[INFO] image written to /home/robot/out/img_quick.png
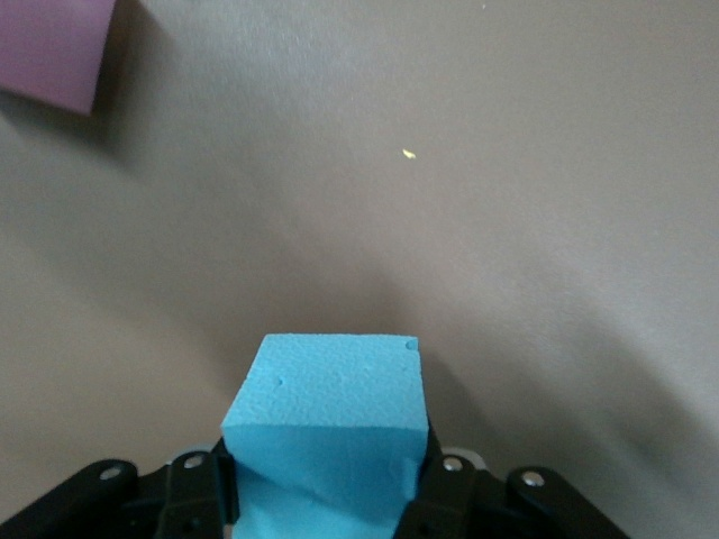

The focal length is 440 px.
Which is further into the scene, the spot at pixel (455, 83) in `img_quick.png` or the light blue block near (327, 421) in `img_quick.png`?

the spot at pixel (455, 83) in `img_quick.png`

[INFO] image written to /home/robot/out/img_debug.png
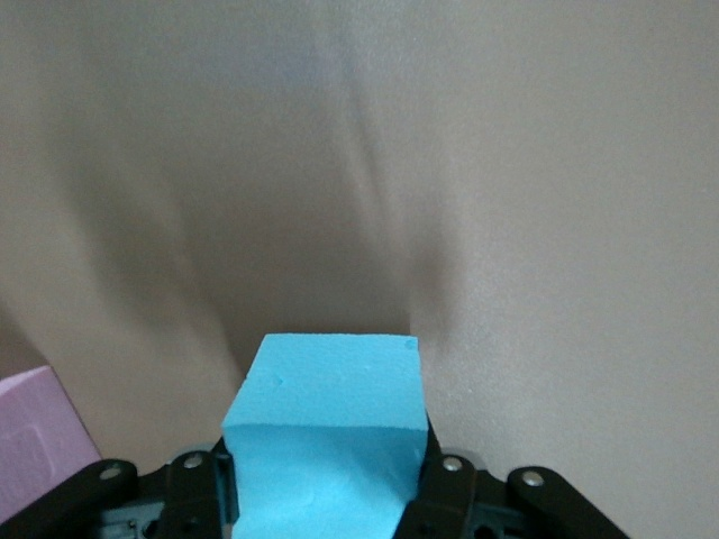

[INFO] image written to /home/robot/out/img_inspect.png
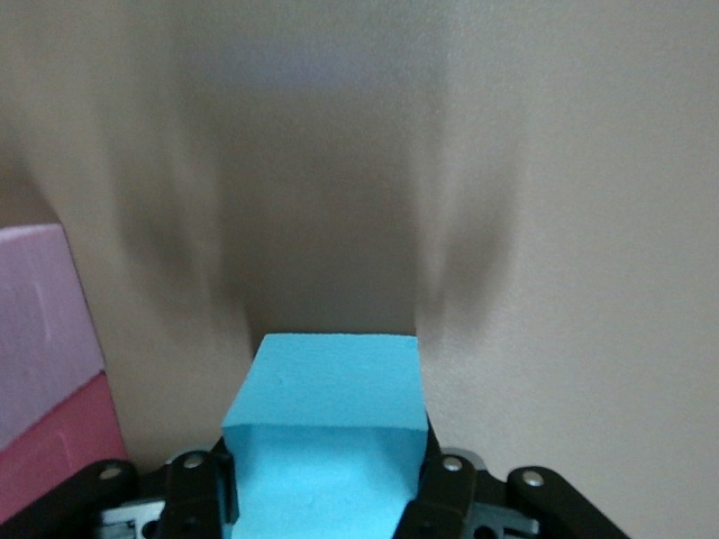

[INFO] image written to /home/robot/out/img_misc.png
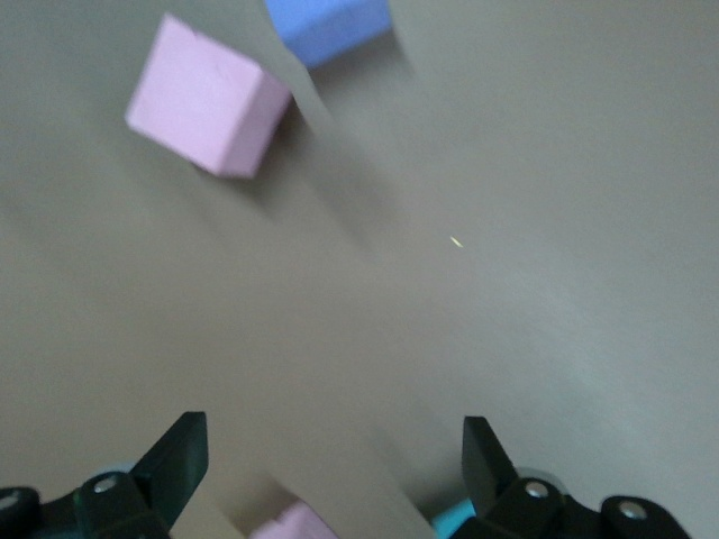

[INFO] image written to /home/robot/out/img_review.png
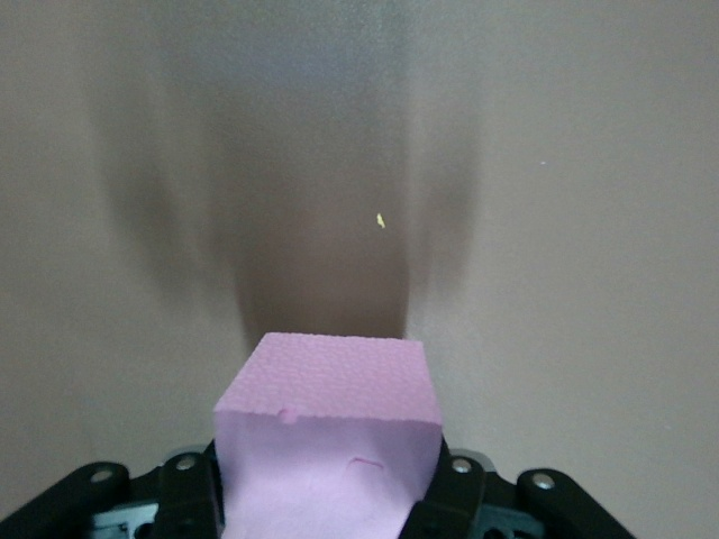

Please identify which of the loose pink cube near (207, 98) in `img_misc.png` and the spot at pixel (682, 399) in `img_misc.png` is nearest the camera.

the loose pink cube near (207, 98) in `img_misc.png`

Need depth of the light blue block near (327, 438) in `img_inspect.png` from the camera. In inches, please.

around 4.7 inches

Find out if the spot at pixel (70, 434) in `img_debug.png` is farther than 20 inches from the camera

no

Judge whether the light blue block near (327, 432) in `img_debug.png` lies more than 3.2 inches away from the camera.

yes

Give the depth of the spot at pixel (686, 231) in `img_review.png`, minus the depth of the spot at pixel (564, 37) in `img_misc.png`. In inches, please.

-3.3 inches

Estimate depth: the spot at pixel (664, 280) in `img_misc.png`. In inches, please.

around 11.3 inches

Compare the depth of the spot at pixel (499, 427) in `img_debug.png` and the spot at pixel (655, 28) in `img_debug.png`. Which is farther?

the spot at pixel (499, 427) in `img_debug.png`

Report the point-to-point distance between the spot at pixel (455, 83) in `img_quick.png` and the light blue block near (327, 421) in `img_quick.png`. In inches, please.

around 5.8 inches

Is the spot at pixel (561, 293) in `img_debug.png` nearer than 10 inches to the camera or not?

yes

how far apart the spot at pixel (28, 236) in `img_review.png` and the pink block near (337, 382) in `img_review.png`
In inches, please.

around 5.7 inches

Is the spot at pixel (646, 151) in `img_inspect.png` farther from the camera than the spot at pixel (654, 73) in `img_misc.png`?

no

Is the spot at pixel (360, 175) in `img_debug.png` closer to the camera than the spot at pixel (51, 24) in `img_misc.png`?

yes

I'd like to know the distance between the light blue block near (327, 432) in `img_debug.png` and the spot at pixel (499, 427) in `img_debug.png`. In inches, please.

around 3.9 inches

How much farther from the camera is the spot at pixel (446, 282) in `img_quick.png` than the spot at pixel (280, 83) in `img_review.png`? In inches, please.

1.6 inches

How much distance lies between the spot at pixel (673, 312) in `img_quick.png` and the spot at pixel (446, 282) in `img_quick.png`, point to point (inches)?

around 4.0 inches

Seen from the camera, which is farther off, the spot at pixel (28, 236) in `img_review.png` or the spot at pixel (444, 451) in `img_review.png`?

the spot at pixel (28, 236) in `img_review.png`

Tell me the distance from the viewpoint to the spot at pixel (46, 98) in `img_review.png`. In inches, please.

around 6.3 inches

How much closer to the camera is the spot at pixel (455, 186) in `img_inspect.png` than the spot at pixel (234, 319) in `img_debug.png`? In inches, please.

1.0 inches

